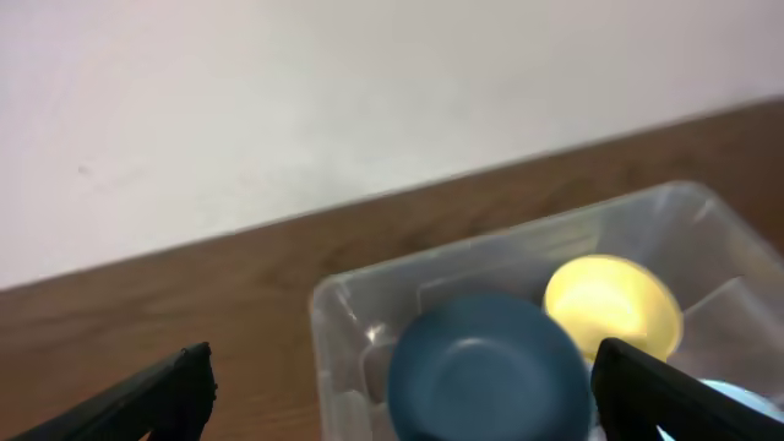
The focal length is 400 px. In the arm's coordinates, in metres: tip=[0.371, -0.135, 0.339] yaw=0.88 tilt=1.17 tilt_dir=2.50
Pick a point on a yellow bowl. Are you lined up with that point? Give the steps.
Yellow bowl: pixel (613, 305)
Where the gripper would land if lowered straight down: below the image
Error right in the image ~ 0.194 m
Error up in the image ~ 0.163 m
Image right, in the arm's axes = (cos(yaw), sin(yaw)) = (cos(0.88), sin(0.88)) = (0.637, 0.771)
Image up, in the arm's axes = (-sin(yaw), cos(yaw)) = (-0.771, 0.637)
Move = error right * image right + error up * image up = 0.194 * (0.637, 0.771) + 0.163 * (-0.771, 0.637) = (-0.002, 0.253) m
Goal = tip + move = (0.371, -0.135) + (-0.002, 0.253) = (0.369, 0.118) m
Length of the move = sqrt((-0.002)**2 + 0.253**2) = 0.253 m
Lined up (within 0.02 m)? 0.253 >= 0.02, so no
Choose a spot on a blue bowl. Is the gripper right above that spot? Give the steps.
Blue bowl: pixel (485, 366)
Where the gripper would land if lowered straight down: below the image
Error right in the image ~ 0.059 m
Error up in the image ~ 0.109 m
Image right, in the arm's axes = (cos(yaw), sin(yaw)) = (cos(0.88), sin(0.88)) = (0.637, 0.771)
Image up, in the arm's axes = (-sin(yaw), cos(yaw)) = (-0.771, 0.637)
Move = error right * image right + error up * image up = 0.059 * (0.637, 0.771) + 0.109 * (-0.771, 0.637) = (-0.046, 0.115) m
Goal = tip + move = (0.371, -0.135) + (-0.046, 0.115) = (0.325, -0.020) m
Length of the move = sqrt((-0.046)**2 + 0.115**2) = 0.124 m
Lined up (within 0.02 m)? 0.124 >= 0.02, so no
